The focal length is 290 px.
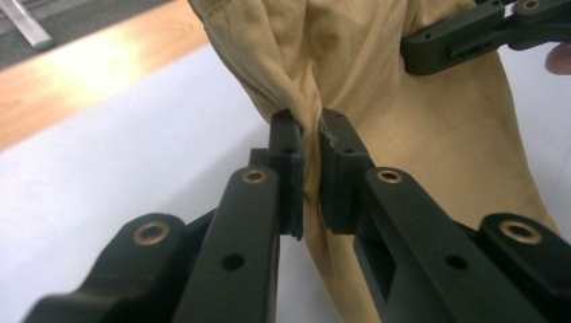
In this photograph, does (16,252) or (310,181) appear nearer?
(310,181)

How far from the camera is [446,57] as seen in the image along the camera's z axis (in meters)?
0.131

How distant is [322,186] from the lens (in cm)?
9.9

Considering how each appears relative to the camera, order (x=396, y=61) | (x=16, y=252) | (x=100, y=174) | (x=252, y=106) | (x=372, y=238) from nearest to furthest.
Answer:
(x=372, y=238), (x=396, y=61), (x=16, y=252), (x=100, y=174), (x=252, y=106)

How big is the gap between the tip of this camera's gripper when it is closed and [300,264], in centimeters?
10.1

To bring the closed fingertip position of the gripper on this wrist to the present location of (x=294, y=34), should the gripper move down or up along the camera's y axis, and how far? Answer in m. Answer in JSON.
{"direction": "up", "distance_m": 0.038}

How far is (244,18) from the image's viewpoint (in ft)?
0.285

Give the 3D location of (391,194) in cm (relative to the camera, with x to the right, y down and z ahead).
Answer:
(2.5, 0.8, 6.9)

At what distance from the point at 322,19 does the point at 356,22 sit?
0.013 metres

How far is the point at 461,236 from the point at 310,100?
6.4cm

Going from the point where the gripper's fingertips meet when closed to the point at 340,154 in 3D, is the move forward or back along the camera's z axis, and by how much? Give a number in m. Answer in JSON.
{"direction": "back", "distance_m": 0.026}

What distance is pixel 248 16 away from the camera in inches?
3.42

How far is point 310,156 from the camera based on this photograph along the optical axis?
102 mm

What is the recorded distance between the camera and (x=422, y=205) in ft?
0.213

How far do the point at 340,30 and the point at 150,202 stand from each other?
15.5 cm

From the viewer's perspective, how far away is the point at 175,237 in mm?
61

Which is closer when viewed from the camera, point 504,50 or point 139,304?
point 139,304

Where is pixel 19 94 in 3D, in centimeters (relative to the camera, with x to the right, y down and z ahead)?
(-21.9, -5.5, 23.9)

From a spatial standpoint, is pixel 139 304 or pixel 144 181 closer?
pixel 139 304

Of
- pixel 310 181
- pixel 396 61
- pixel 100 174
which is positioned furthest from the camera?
pixel 100 174

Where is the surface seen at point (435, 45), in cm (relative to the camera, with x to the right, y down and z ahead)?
(6.4, -5.0, 12.4)

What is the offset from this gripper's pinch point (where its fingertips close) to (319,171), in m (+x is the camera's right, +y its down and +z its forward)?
(0.007, 0.008, -0.006)

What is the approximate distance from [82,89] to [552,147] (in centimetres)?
41.8

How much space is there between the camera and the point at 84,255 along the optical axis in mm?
168

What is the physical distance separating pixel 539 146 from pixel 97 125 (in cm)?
36.7

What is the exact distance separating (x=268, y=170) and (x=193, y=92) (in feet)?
0.606

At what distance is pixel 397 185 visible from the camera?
0.072 meters
